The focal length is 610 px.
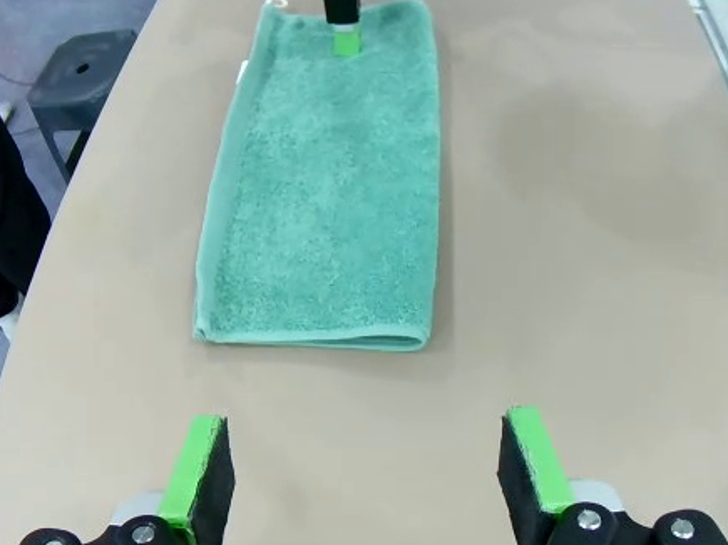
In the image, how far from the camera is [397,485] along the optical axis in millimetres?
351

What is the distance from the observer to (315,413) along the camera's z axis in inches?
14.88

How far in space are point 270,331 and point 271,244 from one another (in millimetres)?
68

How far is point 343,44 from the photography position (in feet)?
1.709

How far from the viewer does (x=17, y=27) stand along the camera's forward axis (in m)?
2.198

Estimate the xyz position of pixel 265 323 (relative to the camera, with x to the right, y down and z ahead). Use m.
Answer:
(-0.066, 0.034, 0.402)

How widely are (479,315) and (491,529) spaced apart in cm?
14.1

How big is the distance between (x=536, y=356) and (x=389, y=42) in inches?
12.34

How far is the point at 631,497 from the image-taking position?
33.0 centimetres

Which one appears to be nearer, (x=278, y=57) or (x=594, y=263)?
(x=594, y=263)

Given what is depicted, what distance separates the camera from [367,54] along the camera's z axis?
20.73 inches

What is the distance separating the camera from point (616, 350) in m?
0.379

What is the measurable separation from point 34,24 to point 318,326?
8.232 ft

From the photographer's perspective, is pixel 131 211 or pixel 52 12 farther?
pixel 52 12

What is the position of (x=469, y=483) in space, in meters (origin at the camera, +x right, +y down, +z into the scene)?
(0.063, 0.127, 0.347)

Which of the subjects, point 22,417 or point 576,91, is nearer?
point 22,417

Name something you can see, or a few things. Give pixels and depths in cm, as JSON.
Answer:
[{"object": "towel", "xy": [325, 179], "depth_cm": 45.7}]

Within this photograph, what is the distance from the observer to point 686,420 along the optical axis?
0.350 metres
